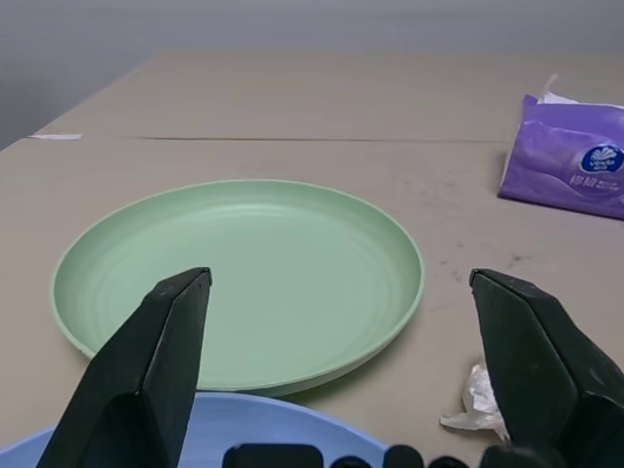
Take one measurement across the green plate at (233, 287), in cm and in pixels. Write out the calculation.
True span ≈ 17.8 cm
Endpoints: (52, 287), (422, 287)
Apparent span = 422 - 52 = 370 px
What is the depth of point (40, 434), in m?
0.150
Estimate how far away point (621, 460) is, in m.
0.073
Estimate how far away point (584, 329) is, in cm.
23.7
